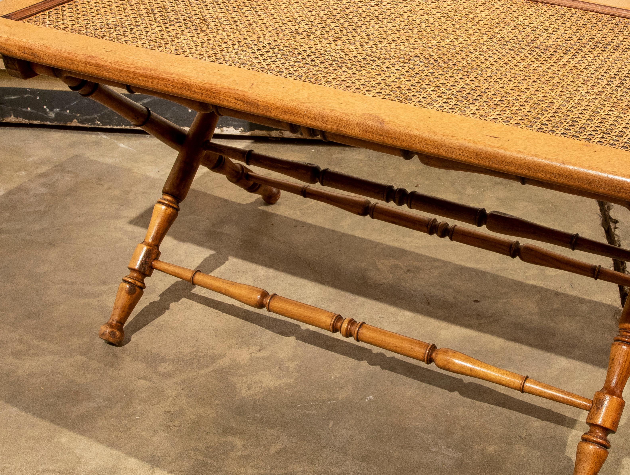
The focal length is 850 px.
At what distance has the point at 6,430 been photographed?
6.10 ft

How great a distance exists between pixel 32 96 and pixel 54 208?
2.11 ft

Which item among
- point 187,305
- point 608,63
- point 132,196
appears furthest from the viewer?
point 132,196

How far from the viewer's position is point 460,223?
2656 mm

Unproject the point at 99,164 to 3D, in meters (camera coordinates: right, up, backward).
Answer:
(-0.71, 0.24, -2.90)

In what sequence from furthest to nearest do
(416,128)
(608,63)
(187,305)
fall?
(187,305) > (608,63) > (416,128)

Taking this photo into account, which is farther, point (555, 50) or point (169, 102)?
point (169, 102)

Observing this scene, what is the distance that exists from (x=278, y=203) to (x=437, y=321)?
2.47 feet

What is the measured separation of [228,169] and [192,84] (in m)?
0.92

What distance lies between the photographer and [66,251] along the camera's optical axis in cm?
245

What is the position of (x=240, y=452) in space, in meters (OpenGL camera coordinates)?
(-0.15, -0.44, -1.81)

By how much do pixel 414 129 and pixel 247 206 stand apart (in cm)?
143

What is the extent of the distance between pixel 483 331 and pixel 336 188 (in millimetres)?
518

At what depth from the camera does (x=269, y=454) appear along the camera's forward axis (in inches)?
70.8

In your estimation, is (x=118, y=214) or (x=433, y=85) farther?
(x=118, y=214)

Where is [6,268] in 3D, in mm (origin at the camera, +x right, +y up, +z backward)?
(-821, -82, -2372)

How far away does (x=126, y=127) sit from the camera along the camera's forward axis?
10.3ft

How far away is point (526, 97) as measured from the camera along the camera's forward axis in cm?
142

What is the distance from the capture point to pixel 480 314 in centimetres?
220

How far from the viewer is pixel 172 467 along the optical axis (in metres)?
1.77

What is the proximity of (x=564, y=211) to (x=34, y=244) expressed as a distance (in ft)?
5.21

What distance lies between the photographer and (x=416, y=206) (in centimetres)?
196

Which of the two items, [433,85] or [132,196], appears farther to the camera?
[132,196]
